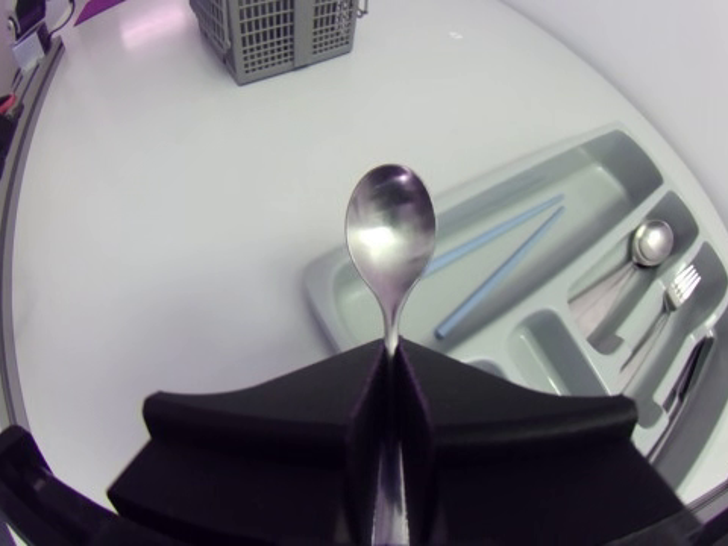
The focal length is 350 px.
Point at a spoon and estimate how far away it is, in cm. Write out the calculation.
Location: (390, 219)
Opposite edges: (352, 262), (428, 262)
Span in the image = 428 - 352 = 76 px
Actual span ~ 2.4 cm
Depth = focal length * actual span / span in the image = 350 * 2.4 / 76 = 11.1 cm
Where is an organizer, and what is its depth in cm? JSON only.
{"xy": [522, 316], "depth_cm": 18.8}
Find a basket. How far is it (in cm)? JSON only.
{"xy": [269, 37], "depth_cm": 27.2}
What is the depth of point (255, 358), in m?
0.193
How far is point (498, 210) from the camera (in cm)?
26.7
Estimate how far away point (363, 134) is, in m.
0.294
